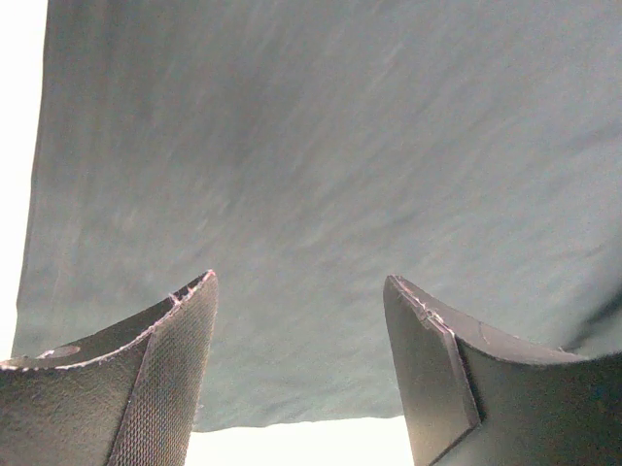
[INFO] estimated depth of the cloth located at 322,194 (centimetres): 23
[INFO] pixel 597,17 depth from viewpoint (centimetres): 24
[INFO] Euclidean the cloth located at 322,194–pixel 597,17 (centimetres): 21
[INFO] depth at pixel 263,185 (centimetres): 22
[INFO] depth reading for pixel 50,43 (centimetres): 16
[INFO] pixel 86,205 camera range (centimetres): 19
[INFO] pixel 447,200 z-depth (centimetres): 26
[INFO] line length pixel 523,29 to pixel 447,200 (centimetres): 11
